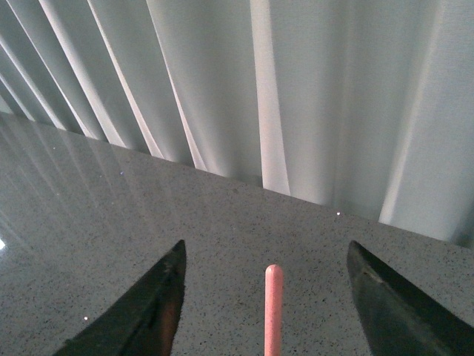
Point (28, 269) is 0.0cm above the work surface.
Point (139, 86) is 17.8cm above the work surface.
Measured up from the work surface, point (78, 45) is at 24.9cm.
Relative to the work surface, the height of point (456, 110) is 18.4cm.
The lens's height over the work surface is 33.1cm.
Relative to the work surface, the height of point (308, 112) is 15.9cm.
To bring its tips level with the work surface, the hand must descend 25.2cm.
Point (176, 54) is 23.3cm above the work surface.
